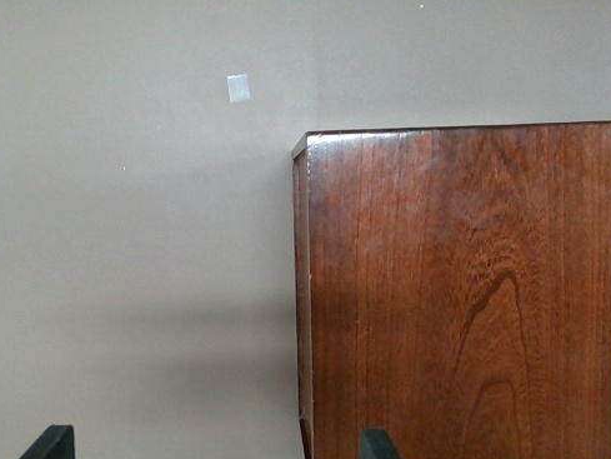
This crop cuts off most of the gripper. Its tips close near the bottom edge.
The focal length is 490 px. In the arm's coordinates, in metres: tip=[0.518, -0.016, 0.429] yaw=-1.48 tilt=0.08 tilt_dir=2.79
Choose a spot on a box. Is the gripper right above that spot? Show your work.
Box: pixel (469, 325)
Spot straight below the gripper: (253, 248)
Error right in the picture ≈ 0.178 m
Error up in the picture ≈ -0.033 m
Picture right, in the arm's axes = (cos(yaw), sin(yaw)) = (cos(-1.48), sin(-1.48)) = (0.091, -0.996)
Picture up, in the arm's axes = (-sin(yaw), cos(yaw)) = (0.996, 0.091)
Move = error right * picture right + error up * picture up = 0.178 * (0.091, -0.996) + (-0.033) * (0.996, 0.091) = (-0.017, -0.180) m
New position = tip + move = (0.518, -0.016) + (-0.017, -0.180) = (0.501, -0.196) m
Length of the move = sqrt((-0.017)^2 + (-0.180)^2) = 0.181 m
Lined up (within 0.02 m)? 0.181 >= 0.02, so no
